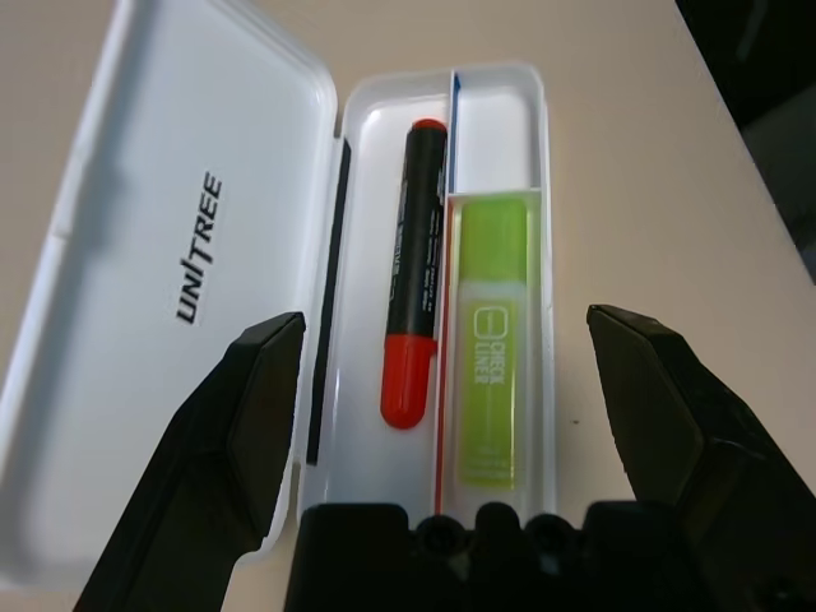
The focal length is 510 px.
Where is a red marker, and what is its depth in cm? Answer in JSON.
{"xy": [415, 273], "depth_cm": 18.8}
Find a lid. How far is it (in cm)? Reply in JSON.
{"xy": [494, 222], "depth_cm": 19.1}
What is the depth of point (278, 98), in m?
0.20
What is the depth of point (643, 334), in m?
0.10
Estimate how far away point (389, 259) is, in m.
0.21
